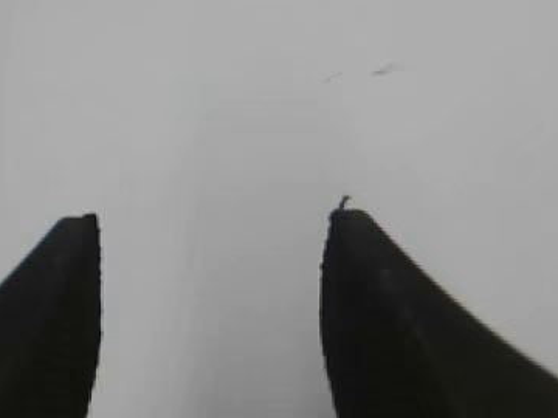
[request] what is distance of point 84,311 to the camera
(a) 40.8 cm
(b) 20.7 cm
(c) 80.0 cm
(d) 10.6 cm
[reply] (d)
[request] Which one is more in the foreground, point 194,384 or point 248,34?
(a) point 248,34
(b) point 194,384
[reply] (b)
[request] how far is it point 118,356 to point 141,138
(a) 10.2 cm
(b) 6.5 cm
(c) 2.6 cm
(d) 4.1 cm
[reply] (a)
